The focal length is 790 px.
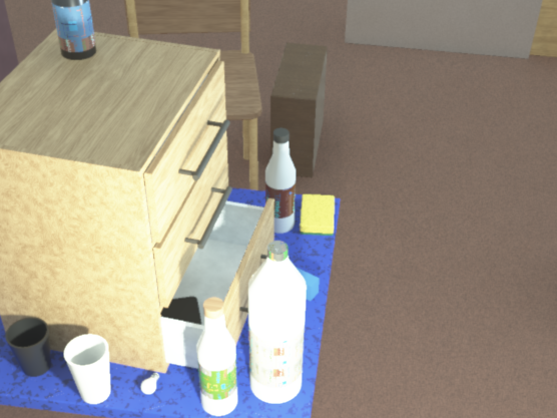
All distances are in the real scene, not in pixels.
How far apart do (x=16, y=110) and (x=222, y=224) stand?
50.0 centimetres

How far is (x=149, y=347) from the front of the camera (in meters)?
1.329

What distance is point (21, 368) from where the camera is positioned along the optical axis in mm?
1351

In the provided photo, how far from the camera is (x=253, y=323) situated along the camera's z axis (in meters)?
1.218

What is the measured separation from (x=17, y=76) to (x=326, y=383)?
133.5 cm

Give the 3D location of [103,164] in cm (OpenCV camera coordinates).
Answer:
(-24.1, -6.1, 110.4)

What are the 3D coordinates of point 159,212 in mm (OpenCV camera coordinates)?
(-173, 5, 1164)

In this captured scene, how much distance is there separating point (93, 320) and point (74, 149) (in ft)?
1.079

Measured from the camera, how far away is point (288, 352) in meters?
1.241

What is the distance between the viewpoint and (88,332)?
134.5 centimetres

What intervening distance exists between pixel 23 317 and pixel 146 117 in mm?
433

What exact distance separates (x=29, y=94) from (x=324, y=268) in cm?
64.8

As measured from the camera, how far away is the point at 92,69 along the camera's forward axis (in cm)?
130.6

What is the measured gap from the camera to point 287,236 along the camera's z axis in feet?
5.398

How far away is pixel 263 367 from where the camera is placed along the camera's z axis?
4.150 ft

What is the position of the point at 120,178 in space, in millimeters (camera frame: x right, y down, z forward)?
(-219, -41, 1108)

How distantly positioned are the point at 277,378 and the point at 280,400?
0.059 m

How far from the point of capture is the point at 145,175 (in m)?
1.113
